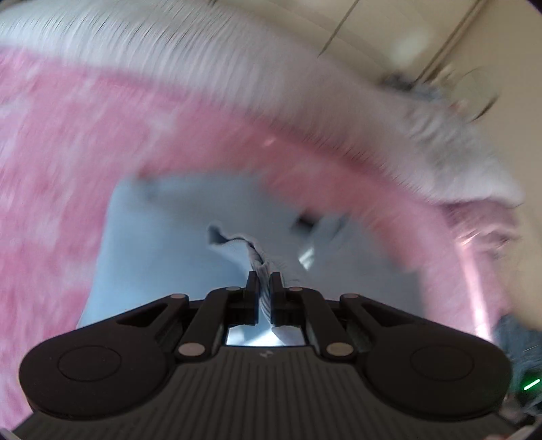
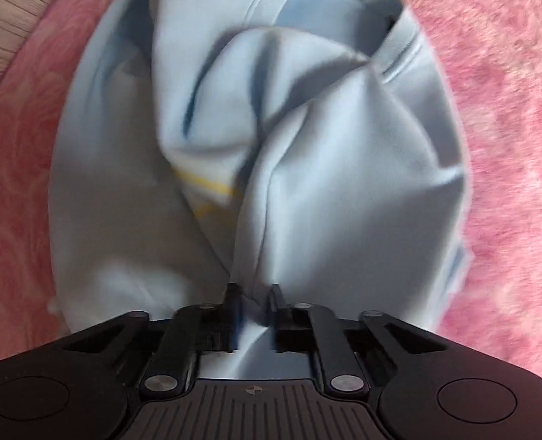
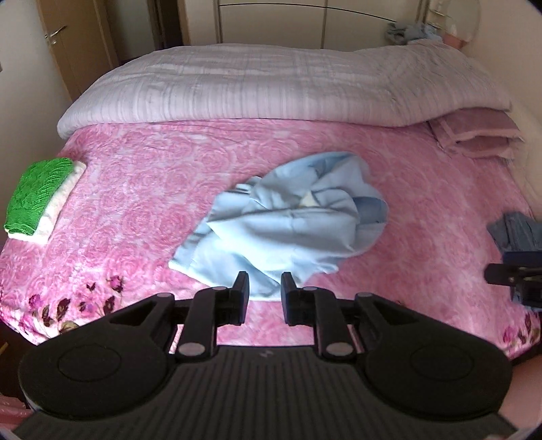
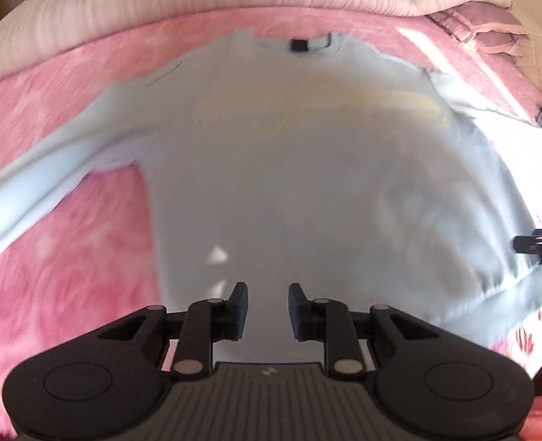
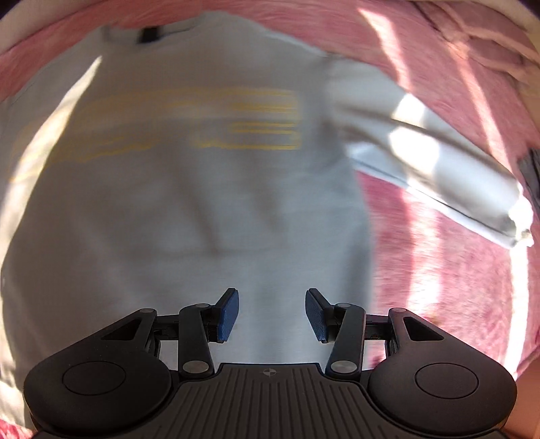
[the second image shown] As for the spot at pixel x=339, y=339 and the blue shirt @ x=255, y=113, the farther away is the blue shirt @ x=255, y=113.
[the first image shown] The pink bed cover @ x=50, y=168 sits 0.21 m from the camera.
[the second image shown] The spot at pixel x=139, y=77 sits 0.18 m from the camera.
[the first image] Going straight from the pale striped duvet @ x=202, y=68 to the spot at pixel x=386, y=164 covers 0.46 m.
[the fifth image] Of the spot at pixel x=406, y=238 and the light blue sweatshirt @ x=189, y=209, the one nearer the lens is the light blue sweatshirt @ x=189, y=209.
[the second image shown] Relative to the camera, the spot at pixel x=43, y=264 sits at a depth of 0.23 m.
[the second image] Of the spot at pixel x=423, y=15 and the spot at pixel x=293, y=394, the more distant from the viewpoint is the spot at pixel x=423, y=15.
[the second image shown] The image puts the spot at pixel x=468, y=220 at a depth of 0.17 m.
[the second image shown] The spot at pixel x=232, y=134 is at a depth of 0.15 m.
